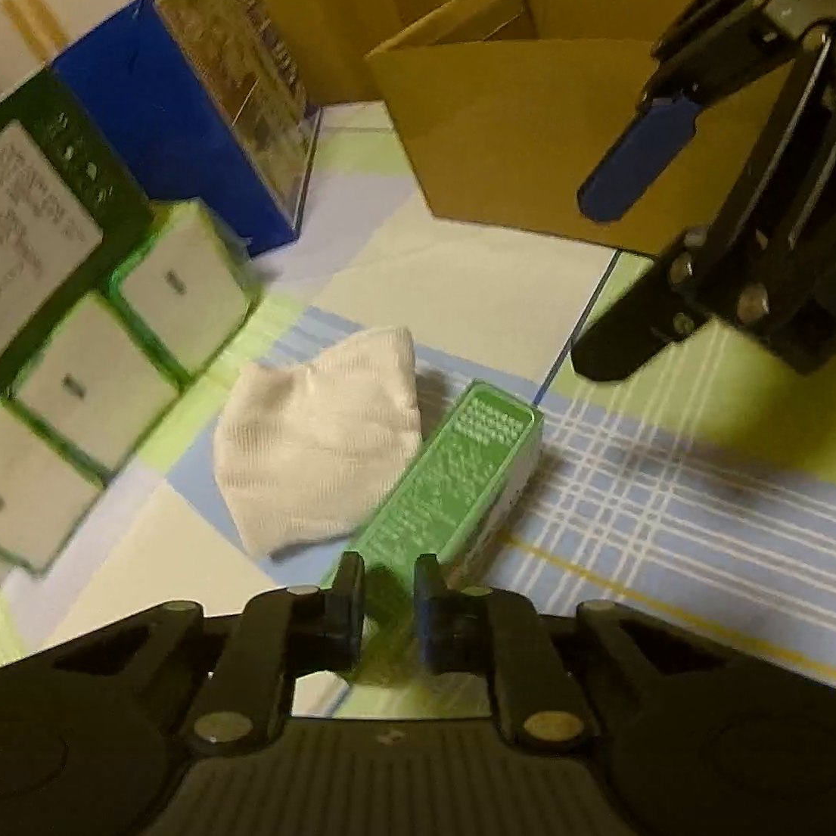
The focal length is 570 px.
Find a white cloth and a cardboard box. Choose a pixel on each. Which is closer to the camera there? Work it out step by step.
White cloth: pixel (314, 441), depth ≈ 21.9 cm
Cardboard box: pixel (188, 79), depth ≈ 30.7 cm
Depths: 21.9 < 30.7
Answer: white cloth
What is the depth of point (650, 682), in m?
0.07
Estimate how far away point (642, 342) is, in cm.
11.8
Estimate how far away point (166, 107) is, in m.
0.32
